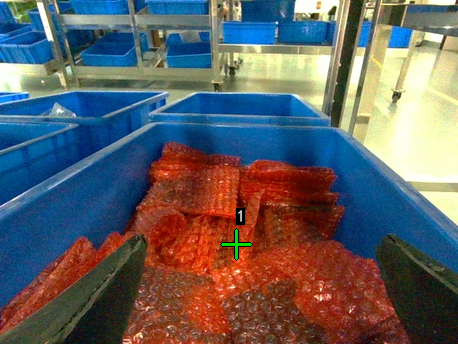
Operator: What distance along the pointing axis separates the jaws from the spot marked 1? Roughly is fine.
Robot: about 176mm
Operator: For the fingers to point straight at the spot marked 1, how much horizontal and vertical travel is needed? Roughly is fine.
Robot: left by 9mm / down by 166mm
